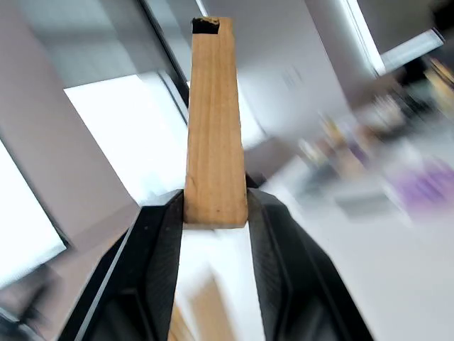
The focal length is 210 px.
Operator: Depth reading at the black-tipped wooden bar? No need to be exact. Reply in plain English.
Robot: From the look of it, the black-tipped wooden bar is 12 centimetres from the camera.
Operator: Would a 1.3 centimetres slot accommodate the black-tipped wooden bar widthwise?
Robot: no
